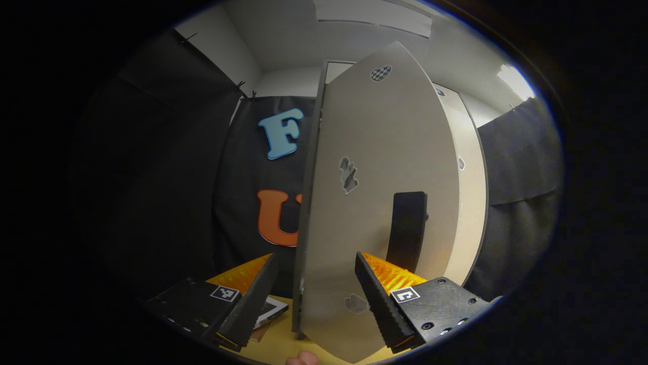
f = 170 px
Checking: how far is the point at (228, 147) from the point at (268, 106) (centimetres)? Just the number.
34.7

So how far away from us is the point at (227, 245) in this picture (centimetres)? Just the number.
68.0

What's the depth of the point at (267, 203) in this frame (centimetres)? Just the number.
71.4

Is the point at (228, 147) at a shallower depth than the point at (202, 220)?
No.

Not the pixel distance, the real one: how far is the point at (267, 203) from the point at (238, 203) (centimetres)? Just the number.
15.2

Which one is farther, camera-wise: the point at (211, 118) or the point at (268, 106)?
point at (268, 106)

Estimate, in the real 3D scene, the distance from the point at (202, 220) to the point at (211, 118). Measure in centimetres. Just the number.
56.1

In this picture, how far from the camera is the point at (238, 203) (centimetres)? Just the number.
70.3

